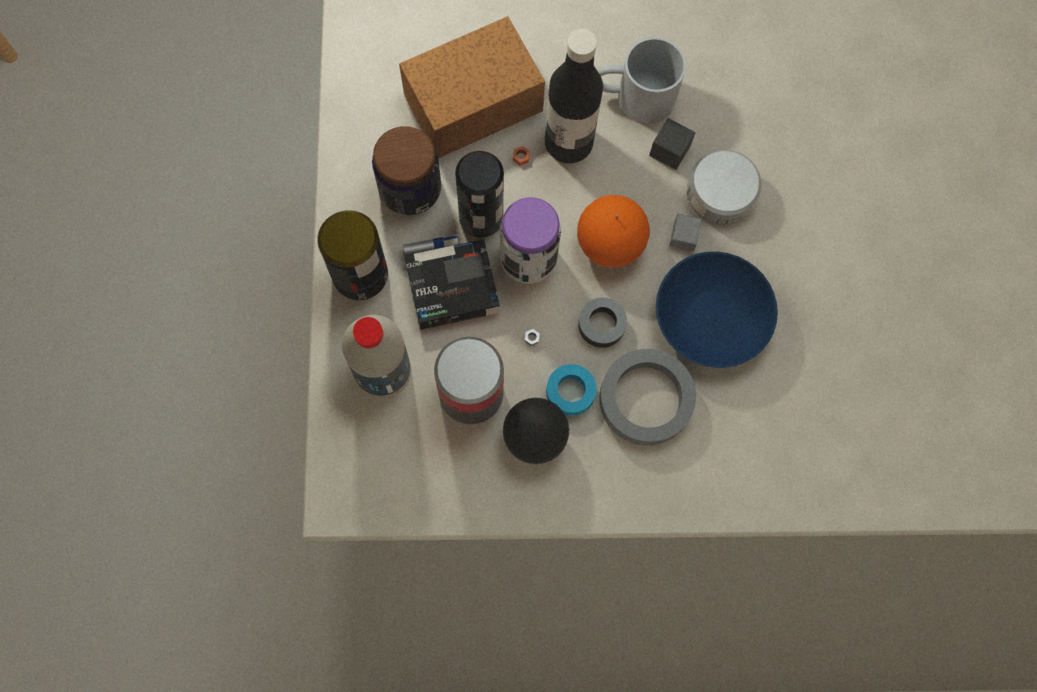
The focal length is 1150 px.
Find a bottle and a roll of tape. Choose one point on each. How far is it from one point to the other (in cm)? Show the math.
Bottle: pixel (377, 356), depth ~ 119.4 cm
Roll of tape: pixel (658, 364), depth ~ 131.2 cm
Offset in the image plane ~ 30.6 cm
Depth offset = 131.2 - 119.4 = 11.8 cm
Straight-line distance = sqrt(offset in the image plane**2 + depth offset**2) = sqrt(30.6**2 + 11.8**2) = 32.8 cm
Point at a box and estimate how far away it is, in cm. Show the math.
Position in the image: (452, 284)
Opposite edges: (412, 292), (492, 275)
Span in the image = sqrt((492 - 412)**2 + (292 - 275)**2) = 82 px
Actual span ~ 9.5 cm
Distance from the camera = focal length * actual span / span in the image = 1150 * 9.5 / 82 = 133.2 cm
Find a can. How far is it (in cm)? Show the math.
Position in the image: (470, 379)
Opposite edges: (435, 380), (503, 380)
Span in the image = 503 - 435 = 68 px
Actual span ~ 7.2 cm
Distance from the camera = focal length * actual span / span in the image = 1150 * 7.2 / 68 = 121.8 cm
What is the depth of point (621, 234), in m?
1.299
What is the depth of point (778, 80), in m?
1.439
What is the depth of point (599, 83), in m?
1.263
